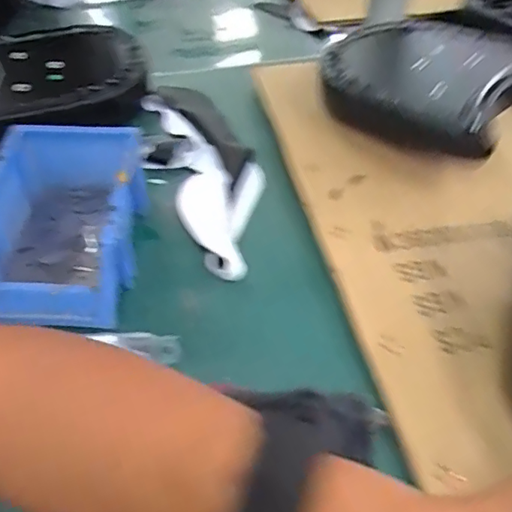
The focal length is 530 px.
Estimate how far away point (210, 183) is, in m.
0.541
